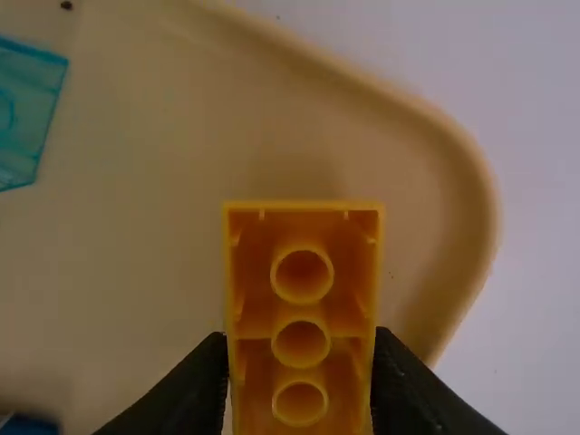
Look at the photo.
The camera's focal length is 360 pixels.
**Say the depth of the orange-yellow brick at (237, 299).
[a] 8.1 cm
[b] 2.1 cm
[c] 4.1 cm**
[a] 8.1 cm

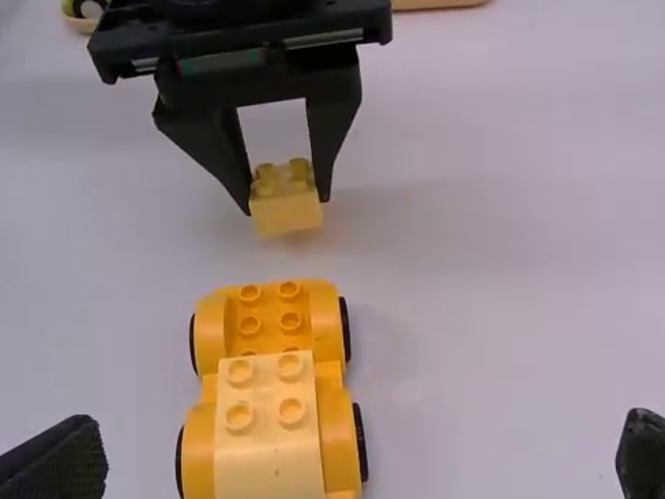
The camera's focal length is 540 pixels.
**Say the depth of the spot at (544, 203).
[a] 28.5 cm
[b] 15.1 cm**
[a] 28.5 cm

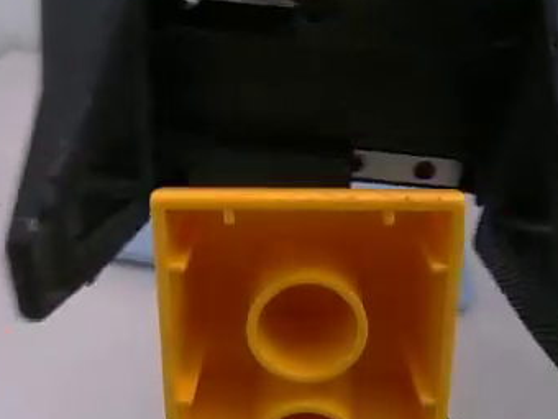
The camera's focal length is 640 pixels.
**Say the depth of the spot at (54, 64).
[a] 11.4 cm
[b] 7.1 cm**
[a] 11.4 cm

